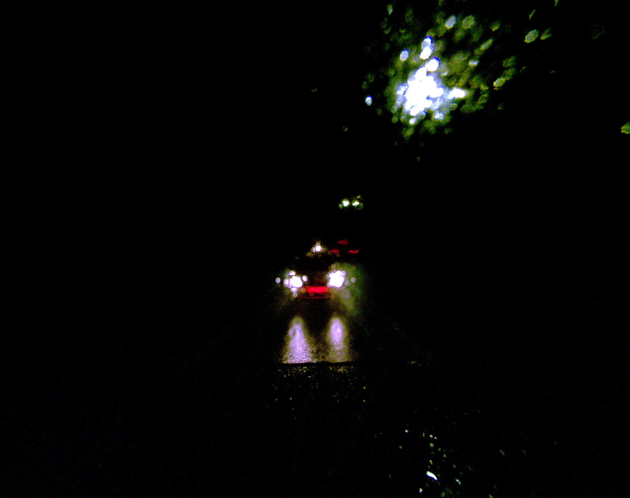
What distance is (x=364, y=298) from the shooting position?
745 cm

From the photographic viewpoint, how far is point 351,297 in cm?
768

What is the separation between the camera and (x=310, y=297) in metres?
6.06

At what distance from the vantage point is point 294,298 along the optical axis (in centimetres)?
613

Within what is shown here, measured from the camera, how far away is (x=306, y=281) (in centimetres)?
620

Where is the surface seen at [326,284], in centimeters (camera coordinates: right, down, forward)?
(29, 92, 620)

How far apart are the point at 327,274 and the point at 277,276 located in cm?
852

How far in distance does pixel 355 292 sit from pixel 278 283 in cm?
439

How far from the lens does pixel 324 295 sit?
607cm

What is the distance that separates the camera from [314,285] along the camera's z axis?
20.3 ft

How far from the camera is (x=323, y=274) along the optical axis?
6767 millimetres

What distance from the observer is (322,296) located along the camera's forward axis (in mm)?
6081

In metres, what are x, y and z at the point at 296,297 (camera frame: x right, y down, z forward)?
(-0.55, 1.27, 6.14)

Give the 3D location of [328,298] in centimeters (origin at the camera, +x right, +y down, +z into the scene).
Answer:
(35, 128, 605)
